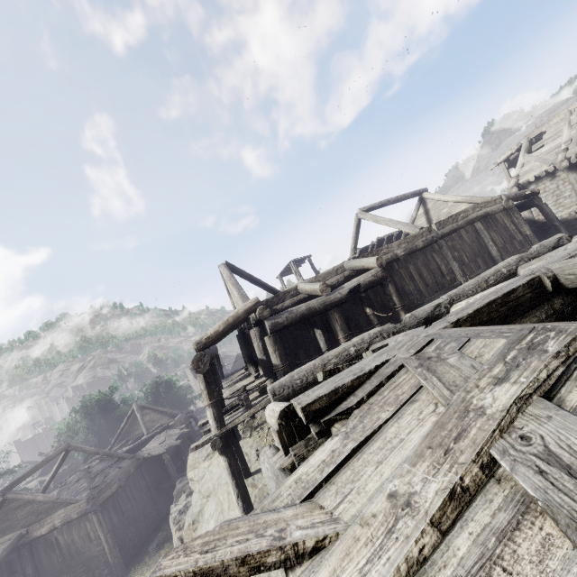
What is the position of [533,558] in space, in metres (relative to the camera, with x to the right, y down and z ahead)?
(1.02, 1.13, 1.20)

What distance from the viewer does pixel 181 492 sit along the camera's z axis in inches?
750

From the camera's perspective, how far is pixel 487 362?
7.55 ft

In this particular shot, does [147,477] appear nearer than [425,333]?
No

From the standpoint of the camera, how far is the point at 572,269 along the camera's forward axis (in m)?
4.07

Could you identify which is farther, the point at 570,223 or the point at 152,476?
the point at 152,476

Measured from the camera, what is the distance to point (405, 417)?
8.23ft

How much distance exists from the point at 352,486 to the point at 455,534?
0.84 metres

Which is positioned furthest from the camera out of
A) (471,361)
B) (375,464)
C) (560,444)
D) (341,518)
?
(471,361)

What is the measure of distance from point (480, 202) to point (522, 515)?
16.5 meters

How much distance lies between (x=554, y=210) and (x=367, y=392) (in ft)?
71.1

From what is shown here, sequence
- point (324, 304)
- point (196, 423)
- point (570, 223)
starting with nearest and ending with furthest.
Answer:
point (324, 304), point (570, 223), point (196, 423)

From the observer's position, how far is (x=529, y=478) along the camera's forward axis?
1.40 meters

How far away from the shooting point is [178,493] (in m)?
19.1

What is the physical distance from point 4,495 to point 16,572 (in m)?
4.69

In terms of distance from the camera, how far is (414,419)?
242 centimetres

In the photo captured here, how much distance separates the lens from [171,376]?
48.1 meters

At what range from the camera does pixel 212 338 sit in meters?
8.92

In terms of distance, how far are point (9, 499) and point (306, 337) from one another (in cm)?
2220

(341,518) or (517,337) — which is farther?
(517,337)

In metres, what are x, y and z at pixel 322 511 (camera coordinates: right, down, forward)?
(0.25, 1.63, 2.11)

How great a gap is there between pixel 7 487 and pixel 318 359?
24.5 metres

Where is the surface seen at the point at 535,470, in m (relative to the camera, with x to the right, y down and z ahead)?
(1.21, 0.89, 1.41)
